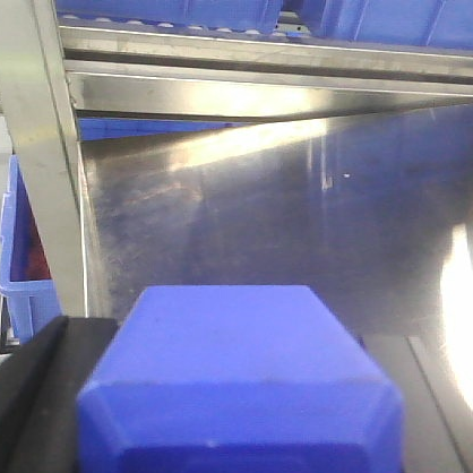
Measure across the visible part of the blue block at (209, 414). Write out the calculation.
Physical size ~ 4.2 cm
Endpoints: (79, 414), (401, 414)
Size in pixels = 401 - 79 = 322 px
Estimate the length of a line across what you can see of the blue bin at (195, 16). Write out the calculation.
Physical size ~ 22.6 cm
Endpoints: (86, 16), (277, 16)
Size in pixels = 277 - 86 = 191 px
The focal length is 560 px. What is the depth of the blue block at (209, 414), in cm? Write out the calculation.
Distance from the camera = focal length * physical size / size in pixels = 560 * 4.2 / 322 = 7.3 cm
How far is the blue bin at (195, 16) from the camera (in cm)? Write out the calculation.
Distance from the camera = focal length * physical size / size in pixels = 560 * 22.6 / 191 = 66.3 cm
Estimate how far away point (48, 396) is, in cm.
9.2
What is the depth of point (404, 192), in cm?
53.6
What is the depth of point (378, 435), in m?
0.069
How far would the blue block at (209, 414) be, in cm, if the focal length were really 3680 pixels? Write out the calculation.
Distance from the camera = focal length * physical size / size in pixels = 3680 * 4.2 / 322 = 48.0 cm
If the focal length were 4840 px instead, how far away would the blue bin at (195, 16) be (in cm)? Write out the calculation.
Distance from the camera = focal length * physical size / size in pixels = 4840 * 22.6 / 191 = 572.7 cm
